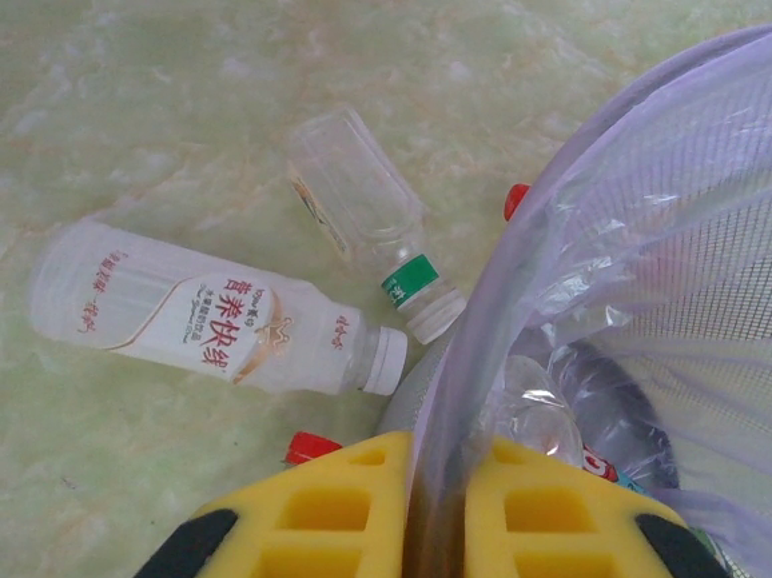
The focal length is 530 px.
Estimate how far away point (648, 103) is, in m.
0.099
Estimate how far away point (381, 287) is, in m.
0.371
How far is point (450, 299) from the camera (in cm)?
33.9
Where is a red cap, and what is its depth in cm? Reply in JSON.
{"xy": [307, 447], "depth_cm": 28.9}
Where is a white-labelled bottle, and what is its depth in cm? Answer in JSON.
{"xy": [111, 289], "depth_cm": 27.0}
